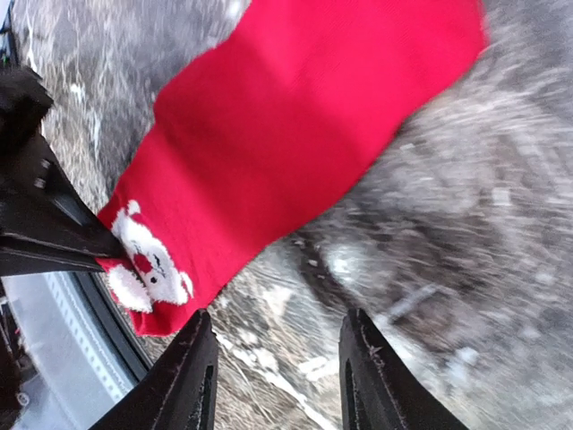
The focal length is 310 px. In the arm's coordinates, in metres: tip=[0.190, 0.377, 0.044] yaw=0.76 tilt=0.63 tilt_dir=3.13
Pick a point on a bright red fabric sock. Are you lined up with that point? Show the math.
Bright red fabric sock: at (273, 123)
Spot straight below the gripper: (326, 280)
Offset right in the image ≈ -0.020 m
Offset up in the image ≈ 0.057 m
Image right, in the arm's axes = (cos(yaw), sin(yaw)) = (cos(0.76), sin(0.76)) = (0.725, 0.689)
Image up, in the arm's axes = (-sin(yaw), cos(yaw)) = (-0.689, 0.725)
Move = offset right · image right + offset up · image up = -0.020 · (0.725, 0.689) + 0.057 · (-0.689, 0.725) = (-0.054, 0.028) m
New position = tip + move = (0.190, 0.377) + (-0.054, 0.028) = (0.136, 0.405) m
Length of the move = √((-0.054)² + 0.028²) = 0.061 m
Lined up (within 0.02 m)? 0.061 ≥ 0.02, so no
